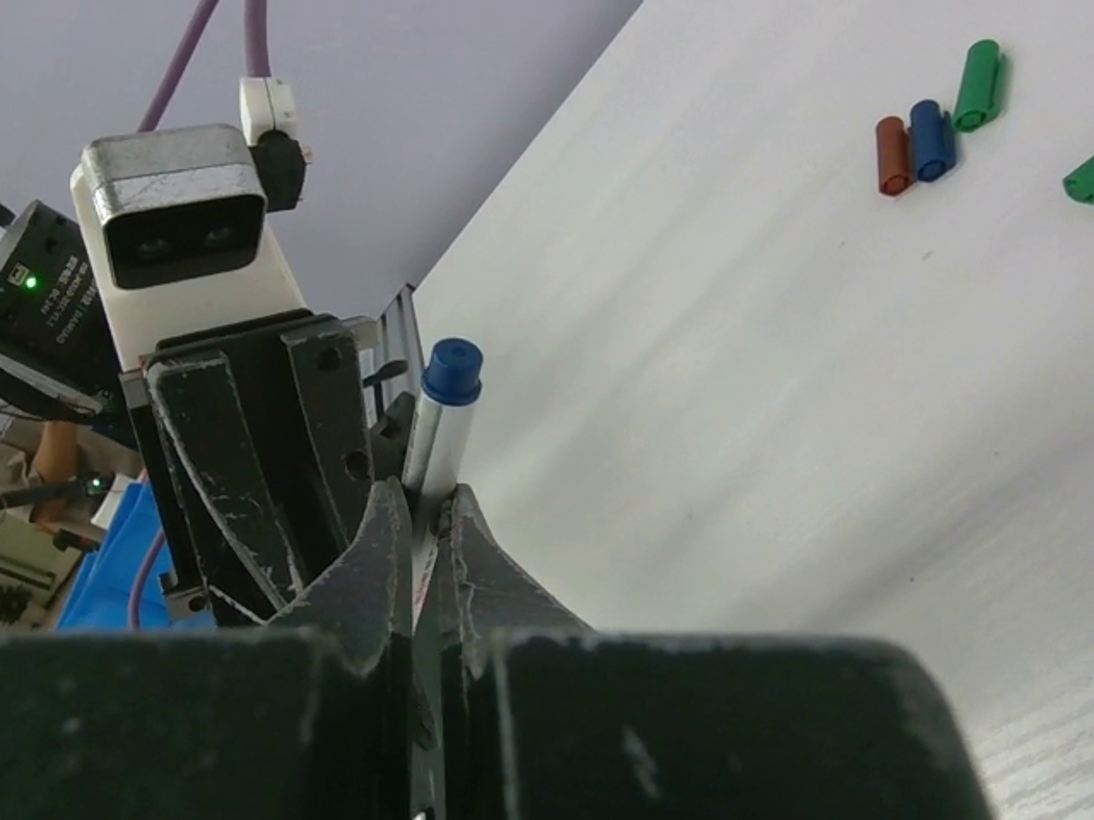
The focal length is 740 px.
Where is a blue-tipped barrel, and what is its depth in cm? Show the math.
Pixel: (455, 366)
Edge pixels: (450, 405), (455, 339)
Size in pixels = √((455 - 450)² + (405 - 339)²) = 66 px
Physical size ≈ 1.1 cm
Distance from the camera = focal length × physical size / size in pixels = 740 × 1.1 / 66 = 12.3 cm
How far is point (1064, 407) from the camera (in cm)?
22.0
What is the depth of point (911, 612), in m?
0.227
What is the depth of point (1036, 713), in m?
0.191
